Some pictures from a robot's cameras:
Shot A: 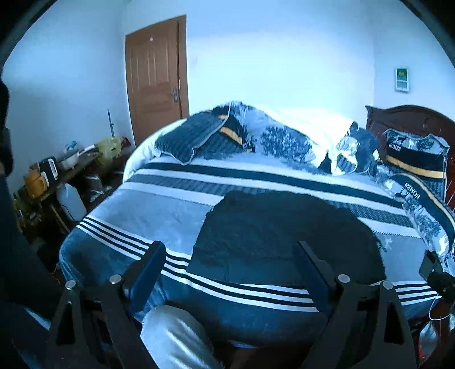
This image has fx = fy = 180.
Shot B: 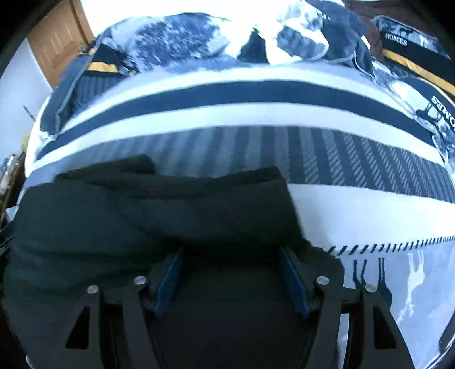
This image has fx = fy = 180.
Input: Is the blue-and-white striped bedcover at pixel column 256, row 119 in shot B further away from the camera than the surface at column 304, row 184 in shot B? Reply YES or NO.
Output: YES
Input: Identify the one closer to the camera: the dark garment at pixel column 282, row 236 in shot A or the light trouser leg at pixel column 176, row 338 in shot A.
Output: light trouser leg
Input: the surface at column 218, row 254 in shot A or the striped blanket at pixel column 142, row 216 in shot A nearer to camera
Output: surface at column 218, row 254 in shot A
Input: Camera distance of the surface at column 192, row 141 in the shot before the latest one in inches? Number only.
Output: 39.9
